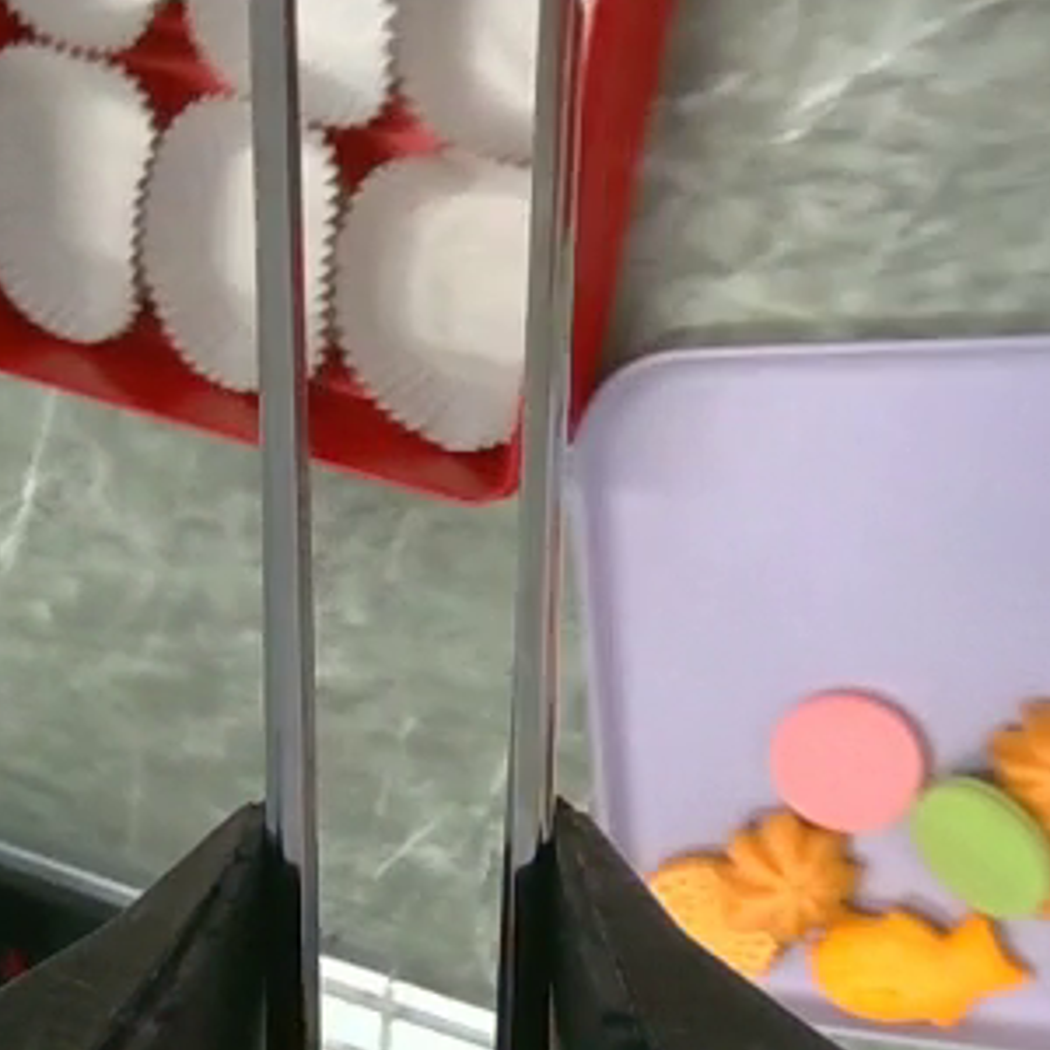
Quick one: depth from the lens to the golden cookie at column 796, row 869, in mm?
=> About 416 millimeters.
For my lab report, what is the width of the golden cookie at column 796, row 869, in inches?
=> About 1.5 inches.
